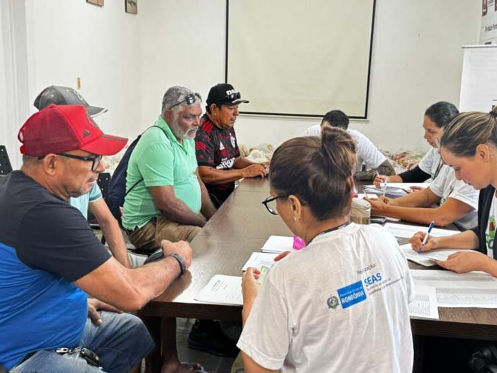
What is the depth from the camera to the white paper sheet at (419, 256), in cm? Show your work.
Edges: (400, 246), (434, 265)
Real span across the line of sight ≈ 13.6 cm
Span in the image = √((434 − 400)² + (265 − 246)²) = 39 px
Focal length ≈ 550 px
Depth = focal length × real span ÷ span in the image = 550 × 13.6 ÷ 39 = 191.8 cm
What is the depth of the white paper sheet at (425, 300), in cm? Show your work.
Edges: (423, 286), (423, 319)
Real span across the line of sight ≈ 8.8 cm
Span in the image = 319 − 286 = 33 px
Depth = focal length × real span ÷ span in the image = 550 × 8.8 ÷ 33 = 146.7 cm
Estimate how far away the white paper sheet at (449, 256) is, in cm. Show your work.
Edges: (429, 259), (477, 251)
Real span across the line of sight ≈ 17.1 cm
Span in the image = √((477 − 429)² + (259 − 251)²) = 49 px
Depth = focal length × real span ÷ span in the image = 550 × 17.1 ÷ 49 = 191.9 cm
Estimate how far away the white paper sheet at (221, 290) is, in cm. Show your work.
Edges: (194, 296), (242, 299)
Real span across the line of sight ≈ 13.7 cm
Span in the image = √((242 − 194)² + (299 − 296)²) = 48 px
Depth = focal length × real span ÷ span in the image = 550 × 13.7 ÷ 48 = 157.0 cm
